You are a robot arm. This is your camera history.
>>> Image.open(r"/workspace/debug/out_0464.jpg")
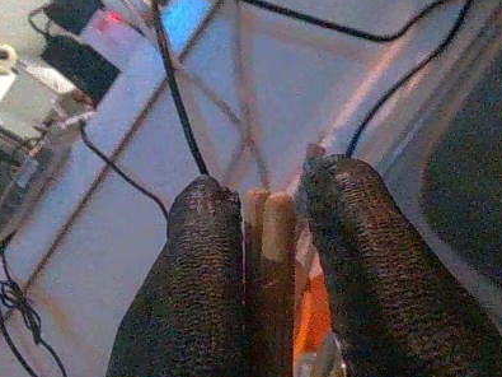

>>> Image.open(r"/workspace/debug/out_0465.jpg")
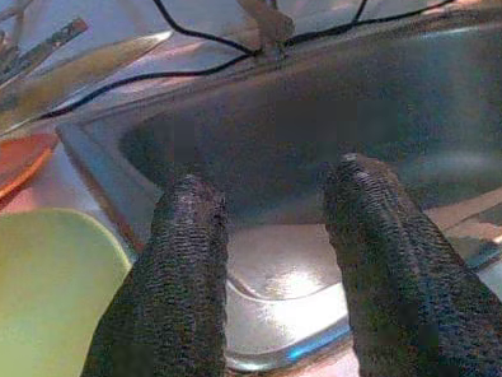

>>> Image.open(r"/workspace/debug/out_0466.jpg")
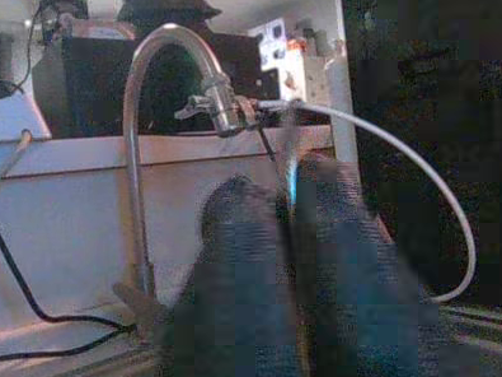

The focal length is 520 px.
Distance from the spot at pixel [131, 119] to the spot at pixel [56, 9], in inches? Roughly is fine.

13 in

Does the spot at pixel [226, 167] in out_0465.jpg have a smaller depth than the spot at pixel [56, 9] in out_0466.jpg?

yes

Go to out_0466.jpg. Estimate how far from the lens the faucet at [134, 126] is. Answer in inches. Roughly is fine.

22 in

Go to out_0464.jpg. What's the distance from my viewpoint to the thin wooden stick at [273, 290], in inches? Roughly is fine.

3 in

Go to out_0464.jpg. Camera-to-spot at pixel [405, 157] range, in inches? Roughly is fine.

17 in

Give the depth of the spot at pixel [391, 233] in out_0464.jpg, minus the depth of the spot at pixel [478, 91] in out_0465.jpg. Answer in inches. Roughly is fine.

-21 in

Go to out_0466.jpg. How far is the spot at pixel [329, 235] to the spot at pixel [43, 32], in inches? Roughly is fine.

32 in

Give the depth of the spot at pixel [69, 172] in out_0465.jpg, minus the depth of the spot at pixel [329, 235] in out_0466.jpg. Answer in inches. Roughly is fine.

11 in

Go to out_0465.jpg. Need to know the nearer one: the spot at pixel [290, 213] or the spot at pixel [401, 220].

the spot at pixel [401, 220]

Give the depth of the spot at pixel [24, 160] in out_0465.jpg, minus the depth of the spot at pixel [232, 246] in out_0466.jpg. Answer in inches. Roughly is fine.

11 in

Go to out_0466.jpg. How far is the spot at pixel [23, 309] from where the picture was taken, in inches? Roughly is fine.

21 in

